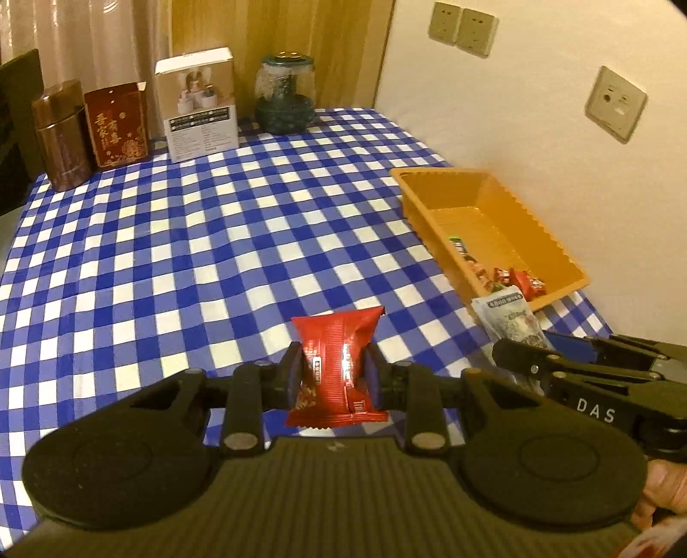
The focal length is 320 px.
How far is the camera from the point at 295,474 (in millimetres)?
51

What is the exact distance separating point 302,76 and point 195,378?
0.606 metres

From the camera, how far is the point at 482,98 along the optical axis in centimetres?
49.3

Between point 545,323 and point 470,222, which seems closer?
point 545,323

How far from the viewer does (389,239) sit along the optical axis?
440mm

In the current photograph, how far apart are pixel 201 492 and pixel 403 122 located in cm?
80.2

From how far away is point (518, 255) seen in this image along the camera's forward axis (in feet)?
1.481

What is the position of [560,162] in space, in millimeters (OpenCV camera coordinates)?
(365, -175, 401)

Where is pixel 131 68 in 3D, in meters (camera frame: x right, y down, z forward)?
(-0.883, -0.881, 0.975)

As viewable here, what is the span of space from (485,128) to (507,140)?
5.5 centimetres

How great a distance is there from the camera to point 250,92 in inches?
24.19

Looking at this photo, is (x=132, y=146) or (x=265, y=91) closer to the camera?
(x=132, y=146)

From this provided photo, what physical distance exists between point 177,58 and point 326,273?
0.472 m

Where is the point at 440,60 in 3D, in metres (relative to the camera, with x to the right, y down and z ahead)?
(0.223, -0.444, 0.542)

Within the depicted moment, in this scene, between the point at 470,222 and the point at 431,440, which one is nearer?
the point at 431,440

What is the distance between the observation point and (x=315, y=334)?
0.152 meters

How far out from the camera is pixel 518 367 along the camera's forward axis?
16.6cm

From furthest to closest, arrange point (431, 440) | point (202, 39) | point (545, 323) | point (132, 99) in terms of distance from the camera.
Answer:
1. point (202, 39)
2. point (132, 99)
3. point (545, 323)
4. point (431, 440)

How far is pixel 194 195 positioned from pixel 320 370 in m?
0.421

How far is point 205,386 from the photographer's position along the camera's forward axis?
0.088 m

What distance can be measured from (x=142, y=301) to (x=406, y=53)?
0.734 meters

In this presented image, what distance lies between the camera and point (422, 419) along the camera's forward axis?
0.224 ft

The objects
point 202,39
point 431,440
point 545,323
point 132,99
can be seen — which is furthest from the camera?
point 202,39
